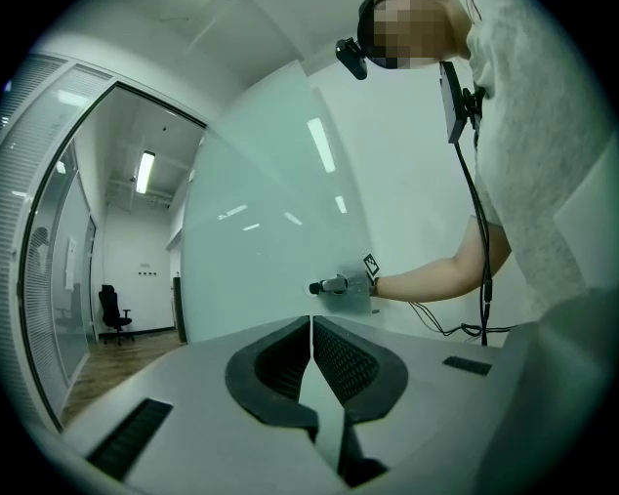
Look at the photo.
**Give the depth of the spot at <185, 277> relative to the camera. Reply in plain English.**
It's roughly 63.4 cm from the lens.

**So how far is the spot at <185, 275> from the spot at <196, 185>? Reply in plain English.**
Best guess: 55.5 cm.

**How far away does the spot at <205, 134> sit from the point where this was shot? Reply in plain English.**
Depth: 82.8 cm.

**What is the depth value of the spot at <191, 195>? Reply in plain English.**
Approximately 72.9 cm.

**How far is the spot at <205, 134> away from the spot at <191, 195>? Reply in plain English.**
About 57.7 cm, straight-line.

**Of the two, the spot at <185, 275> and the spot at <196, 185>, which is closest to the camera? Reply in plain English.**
The spot at <185, 275>, it seems.

